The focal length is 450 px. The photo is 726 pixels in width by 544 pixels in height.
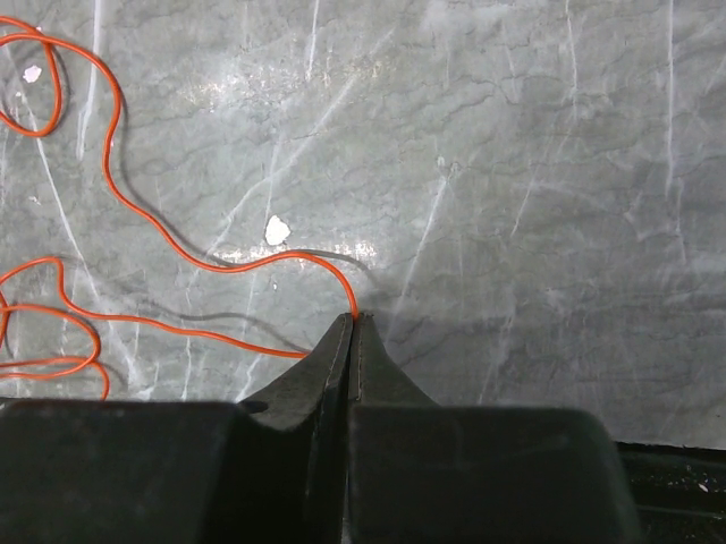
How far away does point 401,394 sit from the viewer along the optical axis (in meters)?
0.081

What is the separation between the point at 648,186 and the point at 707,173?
0.014m

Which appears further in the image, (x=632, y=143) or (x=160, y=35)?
(x=160, y=35)

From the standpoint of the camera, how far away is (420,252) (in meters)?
0.140

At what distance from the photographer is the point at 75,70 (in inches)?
6.02

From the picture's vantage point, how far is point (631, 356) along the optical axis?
132 millimetres

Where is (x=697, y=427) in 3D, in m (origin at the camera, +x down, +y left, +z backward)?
(0.048, -0.098, -0.133)

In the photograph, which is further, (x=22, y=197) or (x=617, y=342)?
(x=22, y=197)

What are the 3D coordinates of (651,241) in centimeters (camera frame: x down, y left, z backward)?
(-0.8, -7.8, -12.3)

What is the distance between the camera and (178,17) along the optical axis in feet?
0.456

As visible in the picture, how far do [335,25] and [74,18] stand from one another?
0.092m

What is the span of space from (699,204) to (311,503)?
122mm

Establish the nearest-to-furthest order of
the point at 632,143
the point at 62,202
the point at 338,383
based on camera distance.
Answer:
1. the point at 338,383
2. the point at 632,143
3. the point at 62,202

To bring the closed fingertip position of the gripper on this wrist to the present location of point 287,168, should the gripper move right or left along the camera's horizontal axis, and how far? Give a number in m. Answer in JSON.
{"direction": "left", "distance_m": 0.022}

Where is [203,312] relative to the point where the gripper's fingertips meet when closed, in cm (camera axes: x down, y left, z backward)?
(-0.3, 5.8, -1.7)

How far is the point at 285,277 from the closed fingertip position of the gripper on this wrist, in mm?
30

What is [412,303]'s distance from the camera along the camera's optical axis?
0.145m

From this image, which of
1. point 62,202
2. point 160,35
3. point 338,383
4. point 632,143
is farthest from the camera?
point 62,202

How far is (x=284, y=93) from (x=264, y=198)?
34 millimetres

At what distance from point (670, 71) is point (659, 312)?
0.212 feet

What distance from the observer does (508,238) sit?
13.2 cm

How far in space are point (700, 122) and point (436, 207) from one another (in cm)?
7.1

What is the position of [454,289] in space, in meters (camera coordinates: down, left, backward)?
(0.006, -0.026, -0.140)

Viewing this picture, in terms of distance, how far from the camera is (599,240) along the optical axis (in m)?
0.126

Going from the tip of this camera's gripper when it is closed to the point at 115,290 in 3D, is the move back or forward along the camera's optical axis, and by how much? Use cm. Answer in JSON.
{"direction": "forward", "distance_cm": 2.5}

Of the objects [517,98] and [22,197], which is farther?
[22,197]

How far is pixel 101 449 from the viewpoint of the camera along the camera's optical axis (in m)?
0.031
